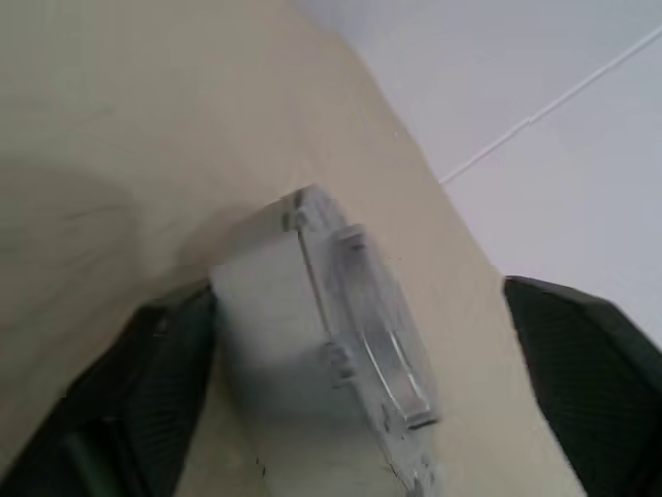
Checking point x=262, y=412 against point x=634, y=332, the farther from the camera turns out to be point x=262, y=412.
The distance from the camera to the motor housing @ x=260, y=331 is 8.9 cm.
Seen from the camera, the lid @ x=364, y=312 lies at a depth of 8.6 cm.
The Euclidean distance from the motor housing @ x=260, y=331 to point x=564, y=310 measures 6.2 cm.
